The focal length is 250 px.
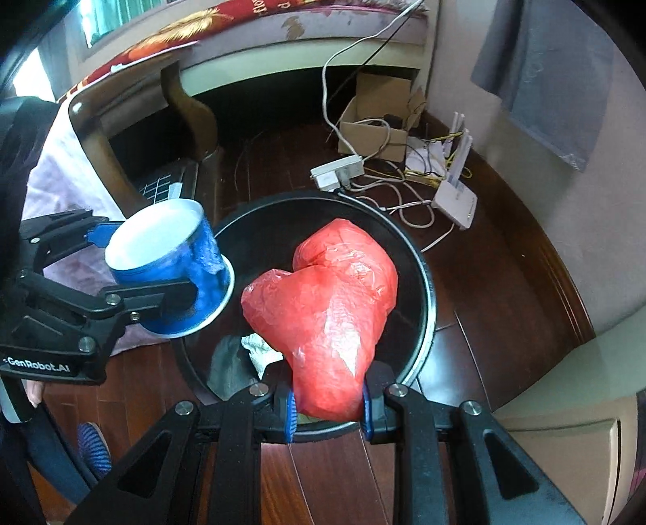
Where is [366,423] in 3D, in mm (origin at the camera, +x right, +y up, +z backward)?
(13, -45, -67)

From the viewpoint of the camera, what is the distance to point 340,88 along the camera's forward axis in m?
0.705

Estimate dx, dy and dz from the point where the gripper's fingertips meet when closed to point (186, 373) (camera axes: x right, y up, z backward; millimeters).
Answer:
(-116, -42, -41)

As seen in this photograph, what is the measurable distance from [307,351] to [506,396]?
494mm

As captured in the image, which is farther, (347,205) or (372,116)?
(372,116)

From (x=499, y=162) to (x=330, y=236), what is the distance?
0.707 meters

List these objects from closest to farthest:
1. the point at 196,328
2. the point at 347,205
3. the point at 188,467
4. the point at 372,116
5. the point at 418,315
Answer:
the point at 188,467 < the point at 196,328 < the point at 418,315 < the point at 347,205 < the point at 372,116

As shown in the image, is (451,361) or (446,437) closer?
(446,437)

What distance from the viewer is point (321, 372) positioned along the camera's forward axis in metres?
0.077

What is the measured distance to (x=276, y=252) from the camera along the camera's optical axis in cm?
31.7

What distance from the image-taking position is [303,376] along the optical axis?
78 mm

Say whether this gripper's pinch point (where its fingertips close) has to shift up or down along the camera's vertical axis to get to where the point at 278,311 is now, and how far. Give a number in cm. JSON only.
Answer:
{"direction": "up", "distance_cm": 2.4}

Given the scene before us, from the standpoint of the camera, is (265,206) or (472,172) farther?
(472,172)

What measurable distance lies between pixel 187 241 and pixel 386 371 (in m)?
0.109

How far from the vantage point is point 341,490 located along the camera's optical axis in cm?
29.7

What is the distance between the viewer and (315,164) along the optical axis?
0.674 metres

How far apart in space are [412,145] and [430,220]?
274 millimetres

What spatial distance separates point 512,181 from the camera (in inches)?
19.62

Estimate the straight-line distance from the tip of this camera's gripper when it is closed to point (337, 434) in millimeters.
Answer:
74

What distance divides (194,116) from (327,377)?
27.37 inches

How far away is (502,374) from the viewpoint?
0.370 metres

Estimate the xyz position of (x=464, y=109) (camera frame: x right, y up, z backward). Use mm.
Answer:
(439, 534, -555)

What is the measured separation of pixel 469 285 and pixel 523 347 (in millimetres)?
191

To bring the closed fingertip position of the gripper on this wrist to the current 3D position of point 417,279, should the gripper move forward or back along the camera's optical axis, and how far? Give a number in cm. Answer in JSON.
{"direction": "forward", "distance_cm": 8.2}

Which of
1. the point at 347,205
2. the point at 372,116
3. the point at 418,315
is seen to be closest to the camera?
the point at 418,315

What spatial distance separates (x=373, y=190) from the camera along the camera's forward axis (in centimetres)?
60.1

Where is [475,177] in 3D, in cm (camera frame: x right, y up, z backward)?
(46.1, 31.1, -61.5)
